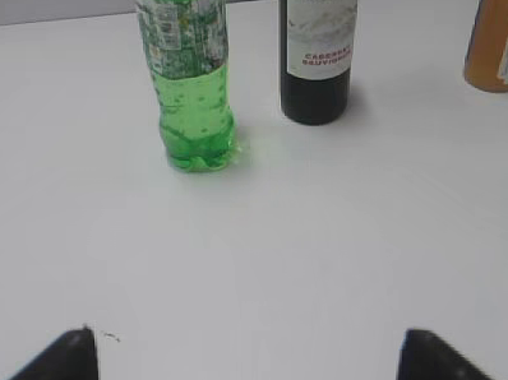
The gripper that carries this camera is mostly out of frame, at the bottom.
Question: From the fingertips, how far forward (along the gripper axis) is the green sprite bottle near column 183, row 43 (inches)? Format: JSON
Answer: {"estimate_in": 13.0}

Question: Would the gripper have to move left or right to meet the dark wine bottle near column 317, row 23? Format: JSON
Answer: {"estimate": "right"}

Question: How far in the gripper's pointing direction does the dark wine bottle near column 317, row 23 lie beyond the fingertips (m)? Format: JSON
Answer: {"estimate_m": 0.382}

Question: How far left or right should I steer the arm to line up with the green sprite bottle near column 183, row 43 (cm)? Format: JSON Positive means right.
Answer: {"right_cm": -3.8}

